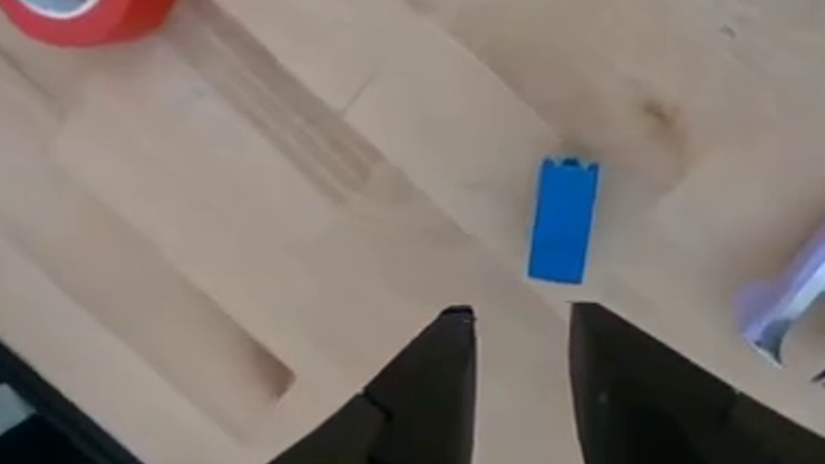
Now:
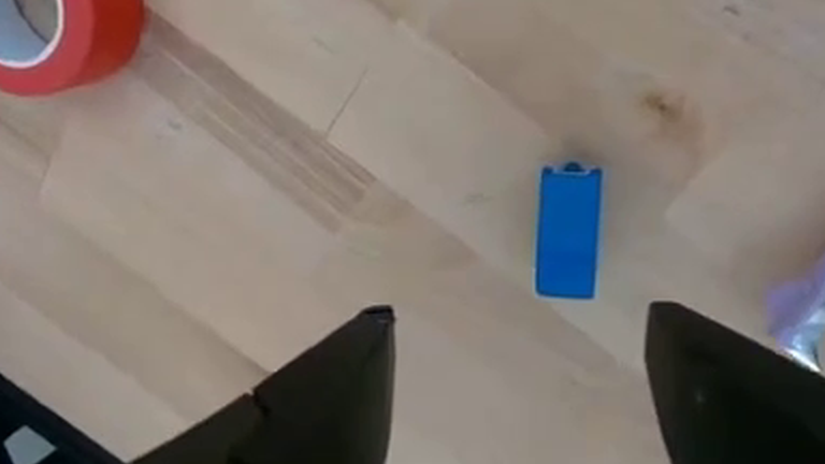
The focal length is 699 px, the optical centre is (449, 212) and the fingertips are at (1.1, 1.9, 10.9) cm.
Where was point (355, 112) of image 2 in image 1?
[373, 95]
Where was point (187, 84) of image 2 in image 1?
[214, 53]
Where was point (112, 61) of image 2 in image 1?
[146, 22]
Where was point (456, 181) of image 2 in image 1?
[461, 167]
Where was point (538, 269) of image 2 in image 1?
[531, 254]
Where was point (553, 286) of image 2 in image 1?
[544, 270]
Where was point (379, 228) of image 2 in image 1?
[382, 206]
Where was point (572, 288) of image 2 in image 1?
[562, 273]
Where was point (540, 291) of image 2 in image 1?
[531, 274]
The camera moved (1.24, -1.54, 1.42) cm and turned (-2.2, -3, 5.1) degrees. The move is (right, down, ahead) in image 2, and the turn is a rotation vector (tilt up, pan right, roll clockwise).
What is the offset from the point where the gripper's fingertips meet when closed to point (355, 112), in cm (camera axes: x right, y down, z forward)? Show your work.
In image 1: (373, 95)
Lens distortion: small
Corrected for the turn = (373, 95) rotated by (2.2, 3, -5.1) degrees = (398, 73)
Disparity in x = 398 − 355 = 43 px
Pixels from centre = 398 − 449 = -51 px
Depth = (focal length × move right − pixels from centre × move ahead) / disparity = (699 × 1.24 − (-51) × 1.42) / 43 = (866.76 − (-72.42)) / 43 = 939.18 / 43 = 21.8 cm
Right of the camera = (x − centre x) × depth / focal length = (355 − 449) × 21.8 / 699 = -2.9 cm
Down from the camera = (y − centre y) × depth / focal length = (112 − 212) × 21.8 / 699 = -3.1 cm
From the fingertips = (right, down, depth) − fingertips = (-2.9, -3.1, 21.8) − (1.1, 1.9, 10.9) = (-4.0, -5.0, 10.9) cm
Between the fingers? no
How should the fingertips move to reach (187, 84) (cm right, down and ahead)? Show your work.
In image 1: (214, 53)
Lens distortion: small
Corrected for the turn = (214, 53) rotated by (2.2, 3, -5.1) degrees = (238, 47)
Disparity in x = 238 − 187 = 51 px
Pixels from centre = 238 − 449 = -211 px
Depth = (focal length × move right − pixels from centre × move ahead) / disparity = (699 × 1.24 − (-211) × 1.42) / 51 = (866.76 − (-299.62)) / 51 = 1166.38 / 51 = 22.9 cm
Right of the camera = (x − centre x) × depth / focal length = (187 − 449) × 22.9 / 699 = -8.6 cm
Down from the camera = (y − centre y) × depth / focal length = (84 − 212) × 22.9 / 699 = -4.2 cm
From the fingertips = (right, down, depth) − fingertips = (-8.6, -4.2, 22.9) − (1.1, 1.9, 10.9) = (-9.7, -6.1, 12.0) cm
Between the fingers? no
